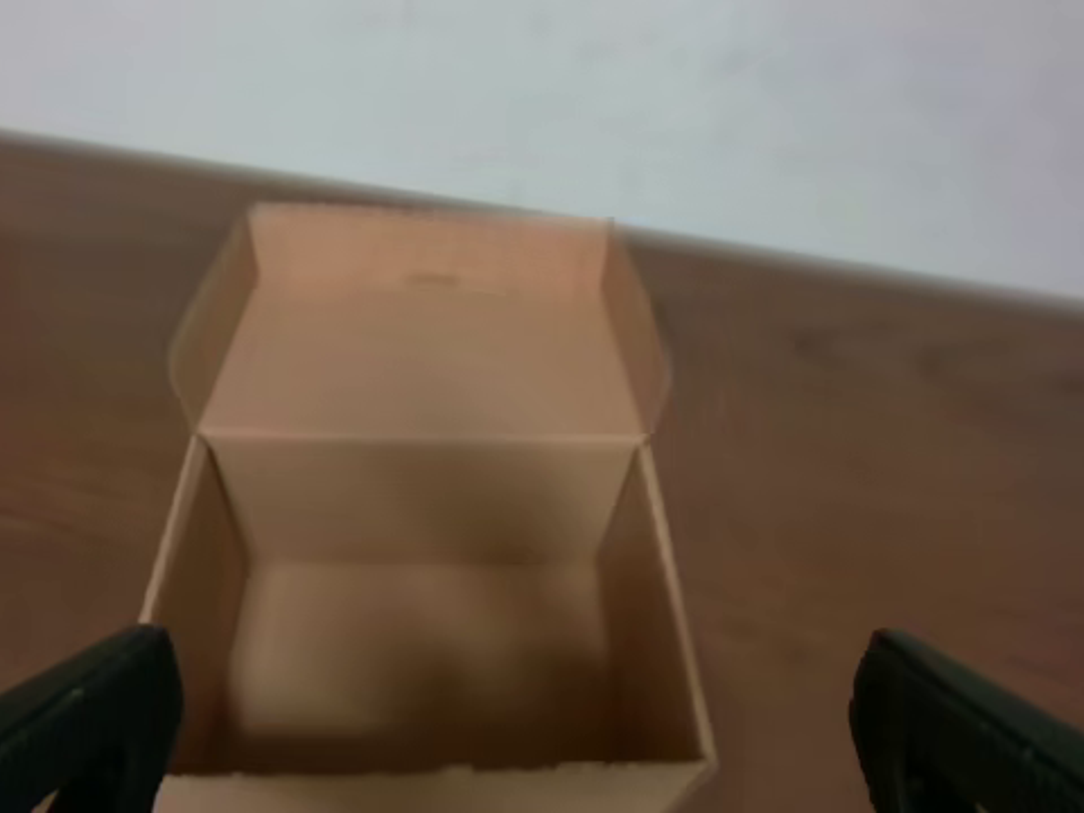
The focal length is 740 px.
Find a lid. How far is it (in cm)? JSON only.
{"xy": [394, 324], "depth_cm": 38.0}
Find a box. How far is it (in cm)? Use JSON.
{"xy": [412, 597], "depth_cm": 37.1}
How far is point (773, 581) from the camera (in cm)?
39.6
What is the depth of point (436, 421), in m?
0.323
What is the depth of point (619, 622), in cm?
34.2
